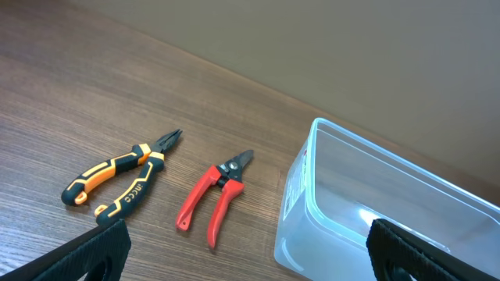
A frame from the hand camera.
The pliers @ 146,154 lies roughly 228 mm from the fingertips.
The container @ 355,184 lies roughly 318 mm from the fingertips.
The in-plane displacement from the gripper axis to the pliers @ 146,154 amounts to 119 mm left and 70 mm down.
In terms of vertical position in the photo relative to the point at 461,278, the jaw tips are further up.
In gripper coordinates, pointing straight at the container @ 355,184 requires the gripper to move down.
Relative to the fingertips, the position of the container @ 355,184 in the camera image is higher.
